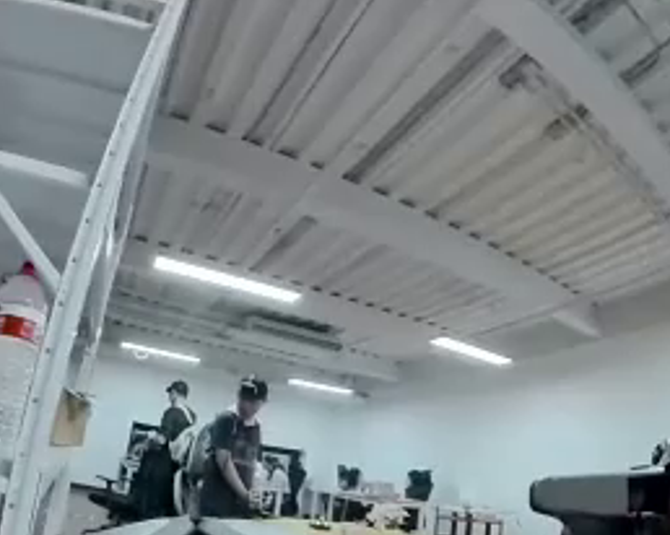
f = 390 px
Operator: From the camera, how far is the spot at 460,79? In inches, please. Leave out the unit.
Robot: 84.6
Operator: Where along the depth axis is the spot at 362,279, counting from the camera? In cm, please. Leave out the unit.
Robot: 414.9
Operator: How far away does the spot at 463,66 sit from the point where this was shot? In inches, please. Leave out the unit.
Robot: 81.6
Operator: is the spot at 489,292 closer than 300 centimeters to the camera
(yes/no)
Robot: no
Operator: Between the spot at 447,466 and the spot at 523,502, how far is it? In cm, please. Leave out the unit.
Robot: 109.3
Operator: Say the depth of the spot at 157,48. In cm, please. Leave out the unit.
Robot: 62.8
